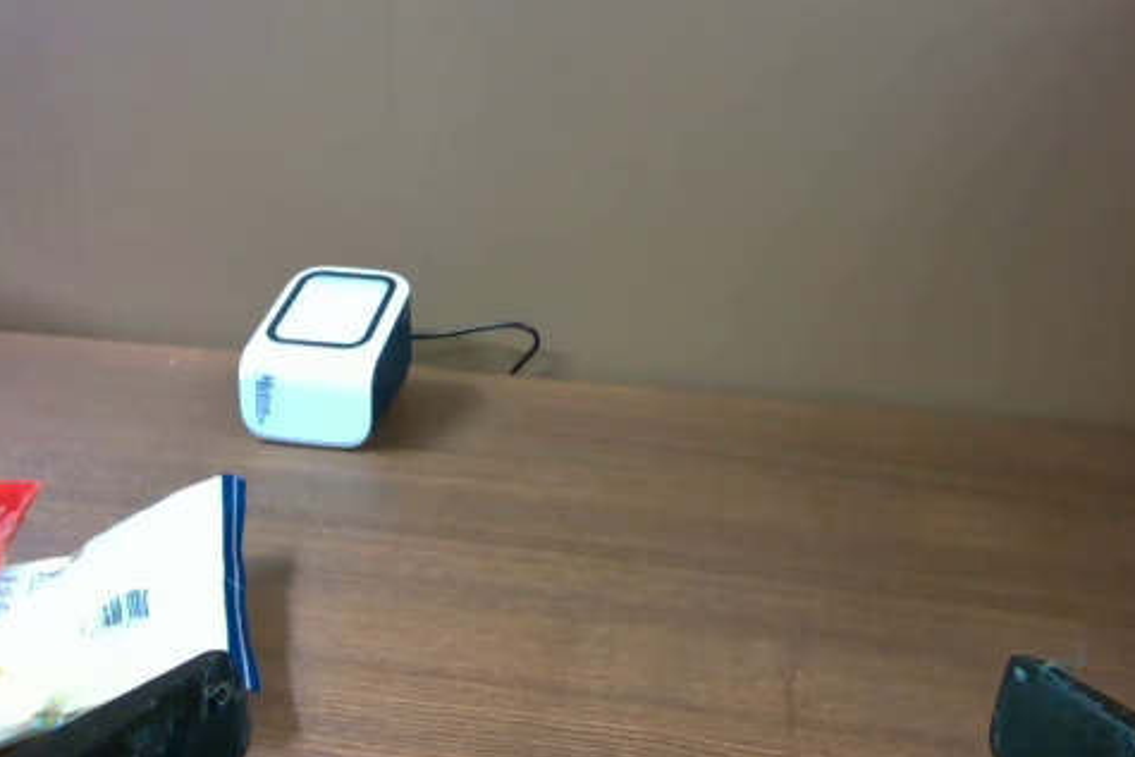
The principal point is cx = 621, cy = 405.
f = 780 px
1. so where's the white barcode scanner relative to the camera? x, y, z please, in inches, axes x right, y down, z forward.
-7.4, -1.4, 19.7
